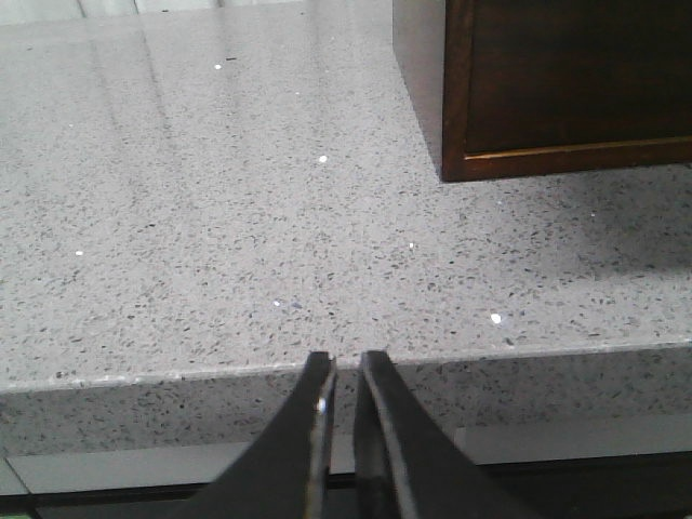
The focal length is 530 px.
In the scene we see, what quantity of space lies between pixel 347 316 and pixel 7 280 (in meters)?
0.157

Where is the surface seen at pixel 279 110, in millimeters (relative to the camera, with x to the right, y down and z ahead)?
(-48, -91, 384)

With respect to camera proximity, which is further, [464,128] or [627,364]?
[464,128]

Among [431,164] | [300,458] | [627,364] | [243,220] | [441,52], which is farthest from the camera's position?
[431,164]

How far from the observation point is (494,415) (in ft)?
0.635

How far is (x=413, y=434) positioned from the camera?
80mm

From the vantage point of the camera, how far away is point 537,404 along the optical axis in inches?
7.52

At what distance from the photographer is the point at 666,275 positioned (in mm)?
208

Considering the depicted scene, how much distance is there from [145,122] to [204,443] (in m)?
0.262

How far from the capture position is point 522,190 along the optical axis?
26.6 cm

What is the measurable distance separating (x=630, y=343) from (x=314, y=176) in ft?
0.578

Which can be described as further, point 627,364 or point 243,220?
point 243,220

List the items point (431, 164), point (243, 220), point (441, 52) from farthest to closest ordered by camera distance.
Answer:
point (431, 164)
point (243, 220)
point (441, 52)

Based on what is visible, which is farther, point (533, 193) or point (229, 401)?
point (533, 193)

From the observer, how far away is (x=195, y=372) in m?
0.186

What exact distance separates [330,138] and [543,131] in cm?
13.0

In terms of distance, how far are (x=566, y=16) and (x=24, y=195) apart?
297 millimetres

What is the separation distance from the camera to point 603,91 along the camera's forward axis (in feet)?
0.823

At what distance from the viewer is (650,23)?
0.233m

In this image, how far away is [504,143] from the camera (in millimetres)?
266

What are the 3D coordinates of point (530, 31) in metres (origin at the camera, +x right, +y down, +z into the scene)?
(0.080, -0.090, 0.234)

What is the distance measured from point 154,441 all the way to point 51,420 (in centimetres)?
3.6

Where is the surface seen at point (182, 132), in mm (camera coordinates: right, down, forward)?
(-112, -72, 365)
